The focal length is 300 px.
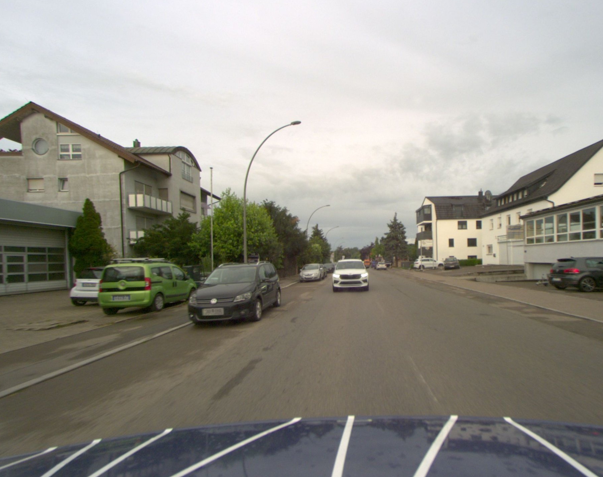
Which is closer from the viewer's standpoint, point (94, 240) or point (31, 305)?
point (31, 305)

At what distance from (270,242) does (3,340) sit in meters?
16.9

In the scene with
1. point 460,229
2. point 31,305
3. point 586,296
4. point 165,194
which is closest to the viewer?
point 586,296

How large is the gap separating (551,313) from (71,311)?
16938 mm

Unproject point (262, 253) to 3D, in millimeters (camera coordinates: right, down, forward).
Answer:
(-2692, 1229, 24031)

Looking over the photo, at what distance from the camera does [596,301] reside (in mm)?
9012

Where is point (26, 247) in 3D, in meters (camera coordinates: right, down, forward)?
(-13.55, 0.61, 18.07)

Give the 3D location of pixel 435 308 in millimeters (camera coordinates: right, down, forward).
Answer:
(4759, 2460, 9958)

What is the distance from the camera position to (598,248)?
14.1 meters

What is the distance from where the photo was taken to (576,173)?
81.1 ft

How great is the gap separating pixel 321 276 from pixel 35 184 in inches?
876

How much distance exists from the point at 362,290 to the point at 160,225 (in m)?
20.3

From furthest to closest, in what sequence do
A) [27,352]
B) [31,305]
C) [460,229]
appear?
1. [460,229]
2. [31,305]
3. [27,352]

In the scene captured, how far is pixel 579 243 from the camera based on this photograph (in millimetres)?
15388

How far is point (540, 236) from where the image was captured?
1917 cm

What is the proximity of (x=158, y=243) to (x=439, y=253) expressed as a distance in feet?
127

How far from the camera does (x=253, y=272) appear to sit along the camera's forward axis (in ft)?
30.9

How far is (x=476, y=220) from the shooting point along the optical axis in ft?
147

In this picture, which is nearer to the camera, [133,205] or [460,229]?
[133,205]

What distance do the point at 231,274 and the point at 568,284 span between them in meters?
13.3

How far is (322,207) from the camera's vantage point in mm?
45332

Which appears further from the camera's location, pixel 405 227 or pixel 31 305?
pixel 405 227

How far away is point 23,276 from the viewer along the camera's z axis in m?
20.9
